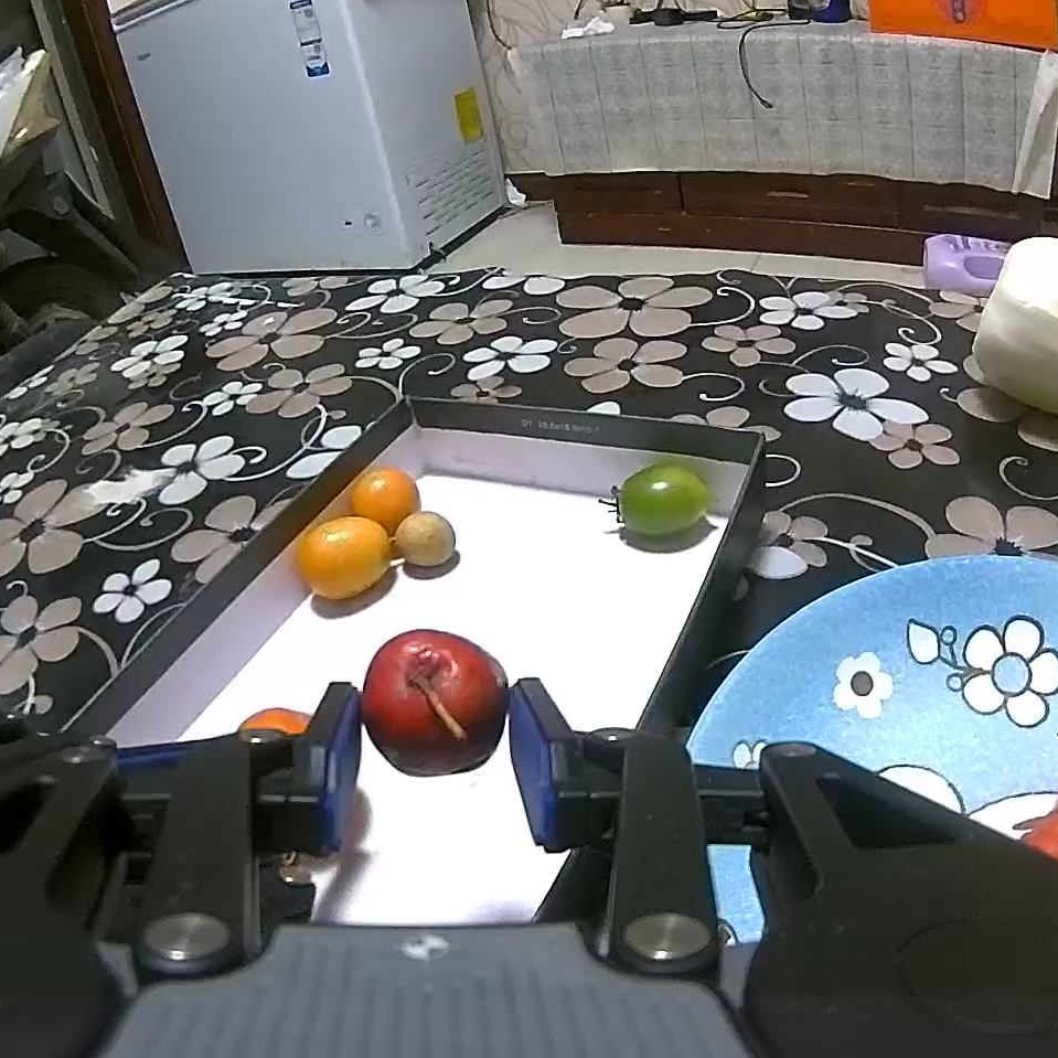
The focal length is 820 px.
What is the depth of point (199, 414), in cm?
53.4
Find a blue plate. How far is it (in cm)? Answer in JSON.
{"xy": [952, 676], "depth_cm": 22.7}
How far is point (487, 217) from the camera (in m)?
2.23
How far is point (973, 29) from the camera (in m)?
1.13
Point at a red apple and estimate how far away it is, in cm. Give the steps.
Position in the image: (430, 691)
Opposite edges: (434, 631), (434, 775)
Span in pixels = 775 − 631 = 144 px
Real span ≈ 2.5 cm
Depth = focal length × real span ÷ span in pixels = 820 × 2.5 ÷ 144 = 14.2 cm
